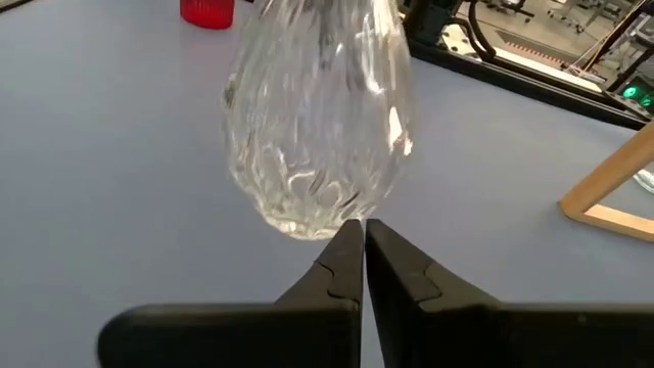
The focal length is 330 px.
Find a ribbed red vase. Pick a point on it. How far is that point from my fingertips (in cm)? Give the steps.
Where the fingertips would meet: pixel (358, 237), depth ~ 10.9 cm
Ribbed red vase: pixel (217, 15), depth ~ 32.1 cm
Ahead = object depth - fingertip depth = 32.1 - 10.9 = 21.2 cm
Right of the fingertips ~ -11.6 cm
Down from the fingertips ~ -17.8 cm
Total distance = sqrt(ahead**2 + right**2 + down**2) = sqrt(21.2**2 + (-11.6)**2 + (-17.8)**2) = 30.0 cm
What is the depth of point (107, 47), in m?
0.26
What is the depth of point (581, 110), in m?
0.46
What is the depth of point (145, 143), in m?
0.20
